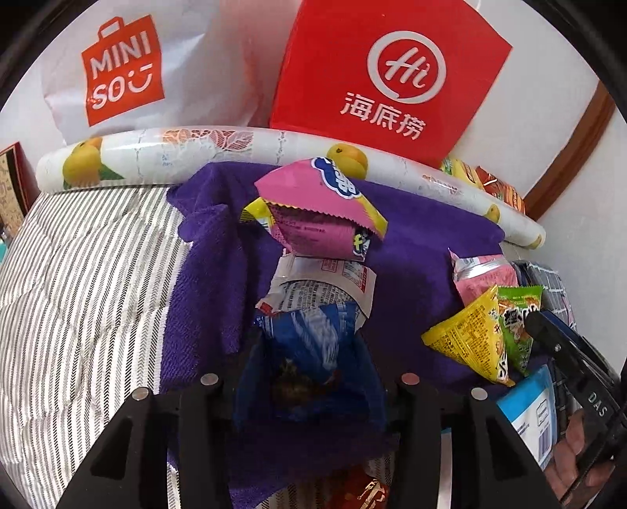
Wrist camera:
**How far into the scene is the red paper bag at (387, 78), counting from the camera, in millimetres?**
168mm

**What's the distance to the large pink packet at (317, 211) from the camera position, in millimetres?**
111mm

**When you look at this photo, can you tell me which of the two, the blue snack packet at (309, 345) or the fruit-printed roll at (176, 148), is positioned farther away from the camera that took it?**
the fruit-printed roll

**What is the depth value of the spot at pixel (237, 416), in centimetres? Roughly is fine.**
6cm

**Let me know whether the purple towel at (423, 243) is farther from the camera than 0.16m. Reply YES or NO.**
YES

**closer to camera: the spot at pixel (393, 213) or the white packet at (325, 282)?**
the white packet at (325, 282)

